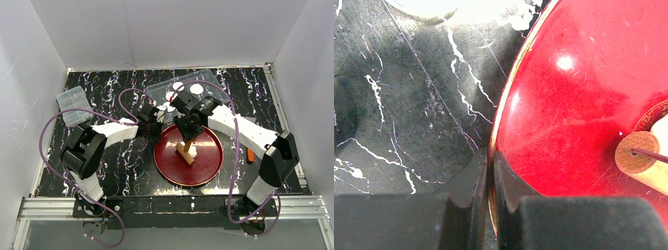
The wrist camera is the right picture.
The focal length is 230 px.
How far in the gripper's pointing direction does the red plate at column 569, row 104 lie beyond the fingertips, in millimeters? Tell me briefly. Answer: Roughly 25 mm ahead of the tips.
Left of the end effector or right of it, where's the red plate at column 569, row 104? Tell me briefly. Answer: From what I can see, right.
